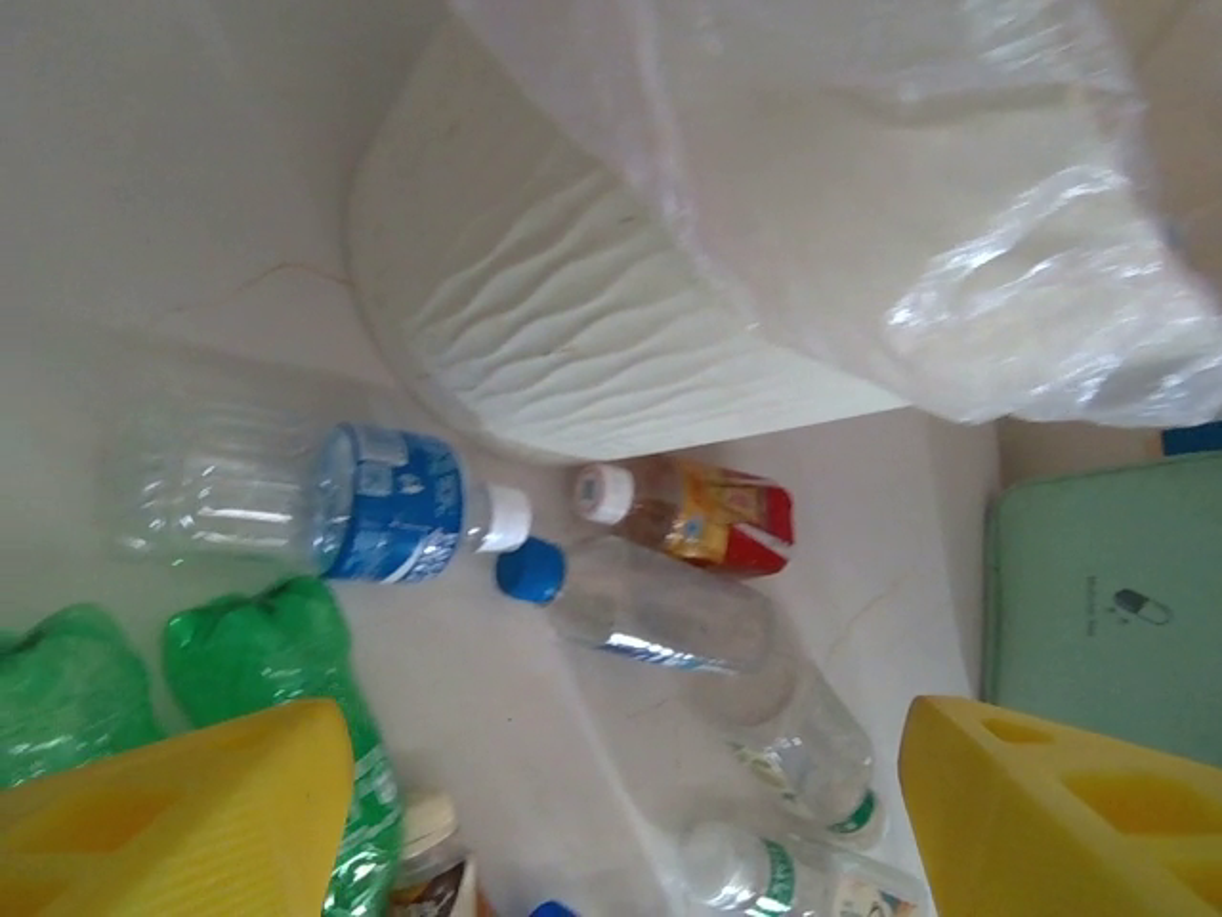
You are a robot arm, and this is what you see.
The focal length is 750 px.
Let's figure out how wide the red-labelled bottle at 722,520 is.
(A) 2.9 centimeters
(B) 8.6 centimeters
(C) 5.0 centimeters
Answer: (C)
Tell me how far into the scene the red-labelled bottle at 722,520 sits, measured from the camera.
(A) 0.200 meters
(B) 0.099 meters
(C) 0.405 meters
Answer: (C)
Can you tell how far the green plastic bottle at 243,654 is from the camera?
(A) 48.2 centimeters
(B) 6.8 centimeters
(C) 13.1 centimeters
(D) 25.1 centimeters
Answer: (D)
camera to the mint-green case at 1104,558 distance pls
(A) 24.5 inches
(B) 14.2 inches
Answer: (A)
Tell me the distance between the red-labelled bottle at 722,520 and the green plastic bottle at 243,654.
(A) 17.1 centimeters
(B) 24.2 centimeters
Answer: (B)
